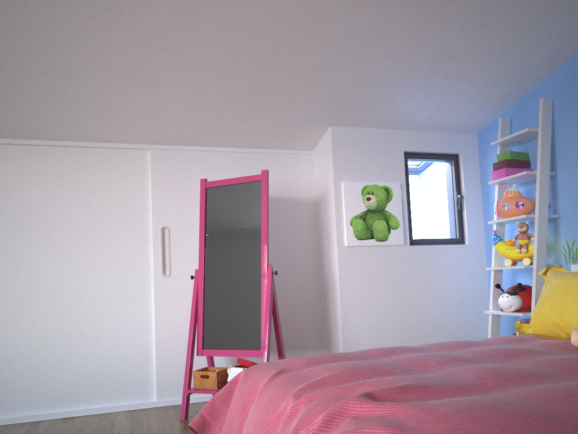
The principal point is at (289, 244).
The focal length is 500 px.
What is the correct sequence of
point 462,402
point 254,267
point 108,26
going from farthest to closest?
point 254,267, point 108,26, point 462,402

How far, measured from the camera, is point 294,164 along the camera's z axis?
374cm

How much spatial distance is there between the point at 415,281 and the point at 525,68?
1.53m

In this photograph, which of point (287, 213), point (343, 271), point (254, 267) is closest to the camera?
point (254, 267)

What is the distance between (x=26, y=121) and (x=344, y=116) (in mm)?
1978

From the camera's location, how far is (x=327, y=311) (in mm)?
3575

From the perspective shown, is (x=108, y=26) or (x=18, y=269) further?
(x=18, y=269)

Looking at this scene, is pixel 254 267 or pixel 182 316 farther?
pixel 182 316

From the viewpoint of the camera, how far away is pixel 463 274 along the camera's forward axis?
12.1 feet

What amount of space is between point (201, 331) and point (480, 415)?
2.22 metres

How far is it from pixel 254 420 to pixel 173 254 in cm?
192

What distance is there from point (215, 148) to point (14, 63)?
137 centimetres

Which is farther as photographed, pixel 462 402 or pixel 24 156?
pixel 24 156

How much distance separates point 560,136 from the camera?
3090 mm

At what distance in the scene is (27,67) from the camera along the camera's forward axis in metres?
2.55

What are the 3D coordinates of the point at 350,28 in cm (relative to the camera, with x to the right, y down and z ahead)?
(31, -110, 254)

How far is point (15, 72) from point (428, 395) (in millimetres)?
2513

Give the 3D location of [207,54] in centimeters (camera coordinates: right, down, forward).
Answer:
(-43, -99, 261)

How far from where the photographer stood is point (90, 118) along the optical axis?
9.97 ft

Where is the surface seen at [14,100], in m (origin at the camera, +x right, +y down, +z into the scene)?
(-1.53, -0.80, 2.79)

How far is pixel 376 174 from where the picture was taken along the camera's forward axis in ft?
11.6

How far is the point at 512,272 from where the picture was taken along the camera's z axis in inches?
138

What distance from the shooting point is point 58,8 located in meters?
2.21
